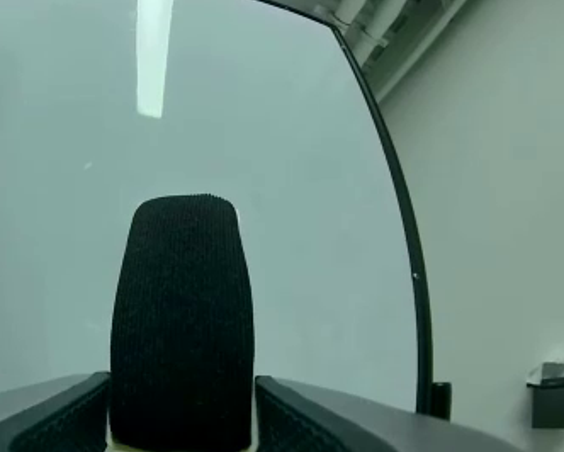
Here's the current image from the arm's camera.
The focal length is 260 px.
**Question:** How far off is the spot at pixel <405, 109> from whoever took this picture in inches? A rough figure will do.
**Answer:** 57

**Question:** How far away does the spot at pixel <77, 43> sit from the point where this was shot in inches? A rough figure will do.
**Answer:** 7

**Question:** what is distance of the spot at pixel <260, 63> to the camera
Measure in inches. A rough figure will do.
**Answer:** 11

